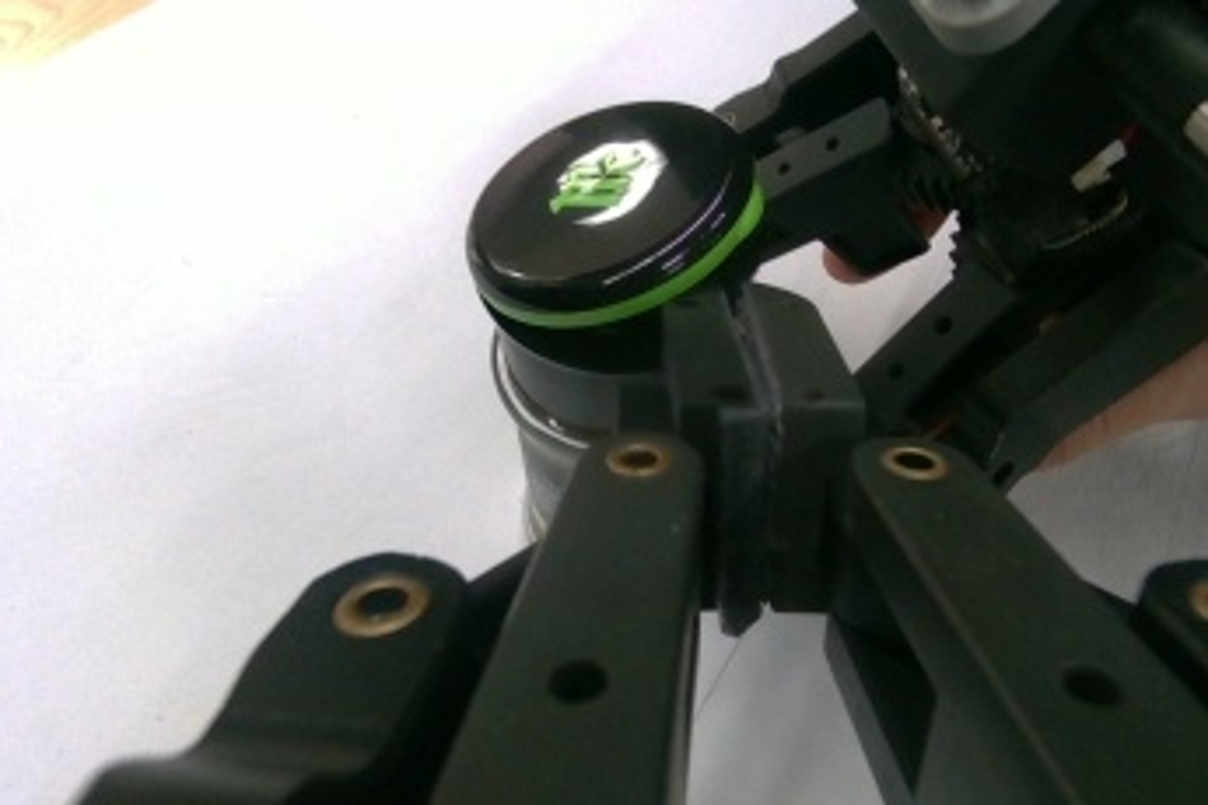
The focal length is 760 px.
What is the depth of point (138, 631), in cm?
17.3
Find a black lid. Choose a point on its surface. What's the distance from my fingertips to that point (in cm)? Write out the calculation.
Where the fingertips would meet: at (716, 387), depth ~ 10.8 cm
Black lid: at (614, 215), depth ~ 10.3 cm
Ahead = object depth - fingertip depth = 10.3 - 10.8 = -0.5 cm
Right of the fingertips ~ -1.4 cm
Down from the fingertips ~ -2.3 cm
Distance = sqrt(ahead**2 + right**2 + down**2) = sqrt((-0.5)**2 + (-1.4)**2 + (-2.3)**2) = 2.7 cm
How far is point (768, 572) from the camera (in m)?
0.091
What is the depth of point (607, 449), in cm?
8.0
